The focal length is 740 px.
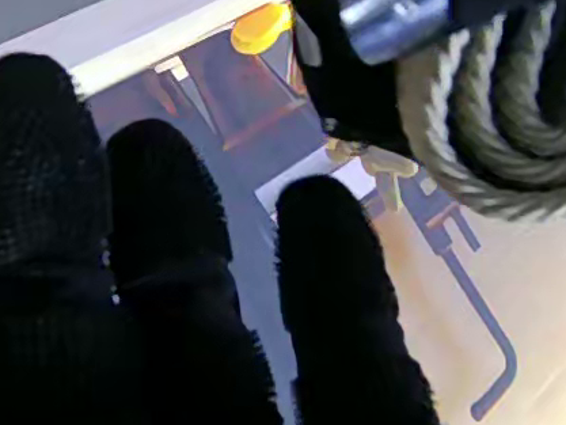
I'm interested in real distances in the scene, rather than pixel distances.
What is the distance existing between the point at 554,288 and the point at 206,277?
532 millimetres

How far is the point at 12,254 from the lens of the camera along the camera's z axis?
0.295 feet

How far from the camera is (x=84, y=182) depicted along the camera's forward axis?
9.5 centimetres

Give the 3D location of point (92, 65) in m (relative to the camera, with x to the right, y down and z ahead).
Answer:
(-0.119, -0.091, 0.452)

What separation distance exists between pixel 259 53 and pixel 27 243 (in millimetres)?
434

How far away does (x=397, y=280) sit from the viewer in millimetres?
515

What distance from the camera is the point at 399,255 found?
20.56 inches

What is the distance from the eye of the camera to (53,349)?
88mm

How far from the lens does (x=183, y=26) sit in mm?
489

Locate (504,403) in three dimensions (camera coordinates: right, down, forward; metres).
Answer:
(0.154, 0.135, 0.537)

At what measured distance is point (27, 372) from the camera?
0.086 metres

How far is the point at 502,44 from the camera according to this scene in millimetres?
131

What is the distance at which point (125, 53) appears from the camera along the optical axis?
1.519 ft

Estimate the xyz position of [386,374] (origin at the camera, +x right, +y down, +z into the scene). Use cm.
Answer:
(1.6, 2.5, 11.8)
